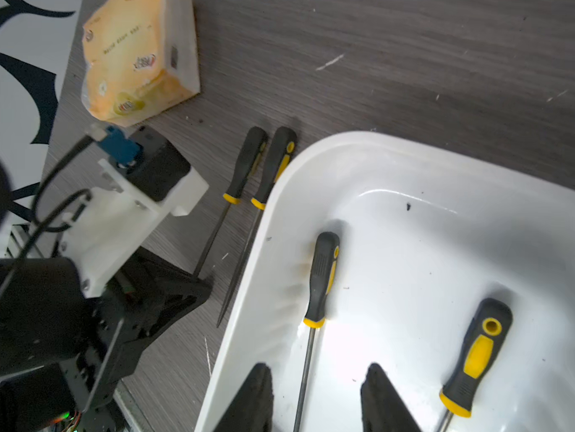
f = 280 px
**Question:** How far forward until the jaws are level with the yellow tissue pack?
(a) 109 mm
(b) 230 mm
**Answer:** b

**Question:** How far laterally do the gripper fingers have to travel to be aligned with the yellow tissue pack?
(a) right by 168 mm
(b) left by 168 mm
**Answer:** b

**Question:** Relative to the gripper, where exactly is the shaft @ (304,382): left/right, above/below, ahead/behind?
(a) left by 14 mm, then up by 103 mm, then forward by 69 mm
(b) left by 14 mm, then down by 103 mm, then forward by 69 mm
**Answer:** b

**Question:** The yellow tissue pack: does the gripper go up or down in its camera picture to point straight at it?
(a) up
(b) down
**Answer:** a

